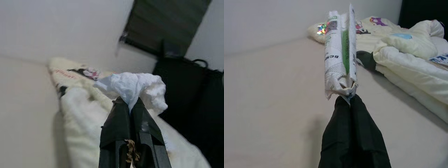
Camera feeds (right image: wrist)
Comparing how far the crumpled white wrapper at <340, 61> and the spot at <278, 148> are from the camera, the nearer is the crumpled white wrapper at <340, 61>.
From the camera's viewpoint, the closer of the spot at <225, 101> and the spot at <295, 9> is the spot at <225, 101>.
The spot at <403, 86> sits forty-two centimetres from the camera.
